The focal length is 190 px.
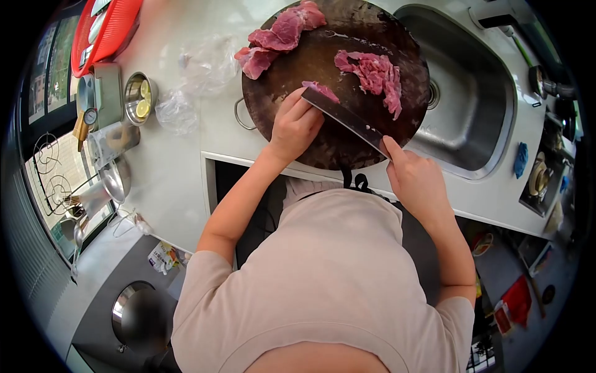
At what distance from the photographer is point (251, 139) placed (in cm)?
39.7

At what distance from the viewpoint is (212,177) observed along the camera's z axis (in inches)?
18.94

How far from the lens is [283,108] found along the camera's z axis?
26.9 cm

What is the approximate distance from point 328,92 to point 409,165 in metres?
0.167

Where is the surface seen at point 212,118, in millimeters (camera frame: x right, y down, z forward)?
(-197, -153, 386)

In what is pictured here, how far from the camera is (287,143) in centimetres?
28.6

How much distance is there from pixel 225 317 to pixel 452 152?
2.258 ft

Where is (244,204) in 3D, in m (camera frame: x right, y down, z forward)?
(-0.095, 0.034, 0.326)

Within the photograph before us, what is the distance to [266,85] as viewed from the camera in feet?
0.989

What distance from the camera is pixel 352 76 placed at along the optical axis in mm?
269

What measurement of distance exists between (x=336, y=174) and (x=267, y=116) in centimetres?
18.6

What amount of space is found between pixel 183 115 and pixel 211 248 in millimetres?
297

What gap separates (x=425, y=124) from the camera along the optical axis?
0.495 m

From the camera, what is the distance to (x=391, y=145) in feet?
0.792

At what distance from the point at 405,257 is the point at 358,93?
266 millimetres

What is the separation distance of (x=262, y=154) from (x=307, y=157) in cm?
8.6

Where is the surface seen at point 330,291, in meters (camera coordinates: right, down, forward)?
(0.030, 0.101, 0.162)

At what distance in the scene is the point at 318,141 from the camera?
0.340m
